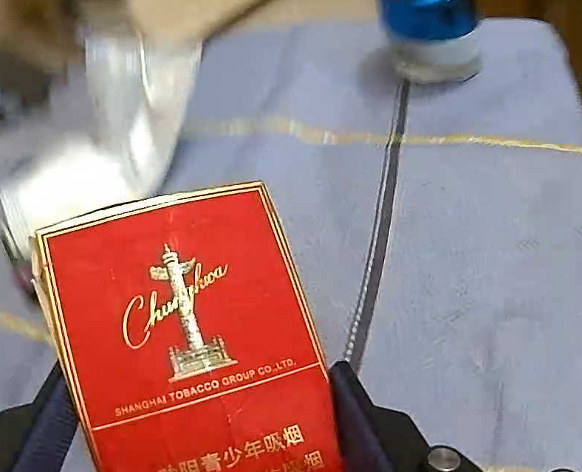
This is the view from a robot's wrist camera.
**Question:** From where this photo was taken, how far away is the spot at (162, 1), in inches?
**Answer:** ~48.6 in.

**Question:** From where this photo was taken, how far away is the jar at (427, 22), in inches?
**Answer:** ~9.2 in.

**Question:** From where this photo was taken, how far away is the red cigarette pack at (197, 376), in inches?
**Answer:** ~4.0 in.

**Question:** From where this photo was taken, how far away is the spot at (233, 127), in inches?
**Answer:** ~11.2 in.

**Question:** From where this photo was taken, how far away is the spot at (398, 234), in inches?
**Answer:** ~8.1 in.

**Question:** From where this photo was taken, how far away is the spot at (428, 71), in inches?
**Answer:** ~10.2 in.

